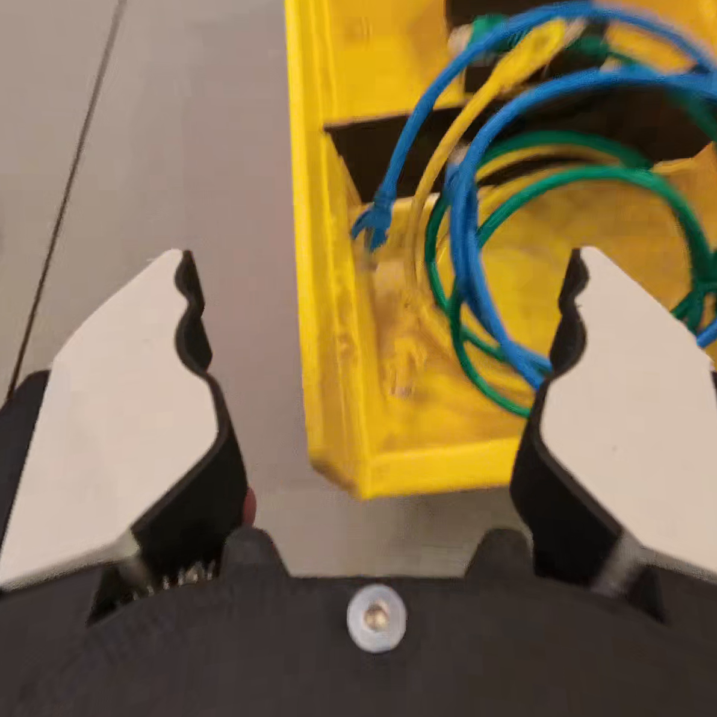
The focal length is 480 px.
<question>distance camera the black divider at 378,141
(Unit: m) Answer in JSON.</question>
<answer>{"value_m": 0.205}</answer>
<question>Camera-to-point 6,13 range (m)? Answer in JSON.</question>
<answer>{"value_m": 0.360}</answer>
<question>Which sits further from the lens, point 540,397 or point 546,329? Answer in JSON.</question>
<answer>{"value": "point 546,329"}</answer>
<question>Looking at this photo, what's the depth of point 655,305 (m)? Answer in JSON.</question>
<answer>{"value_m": 0.096}</answer>
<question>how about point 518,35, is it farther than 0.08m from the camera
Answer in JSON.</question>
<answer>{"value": true}</answer>
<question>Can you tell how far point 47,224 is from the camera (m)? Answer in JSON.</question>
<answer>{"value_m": 0.314}</answer>
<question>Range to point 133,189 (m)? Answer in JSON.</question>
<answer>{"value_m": 0.305}</answer>
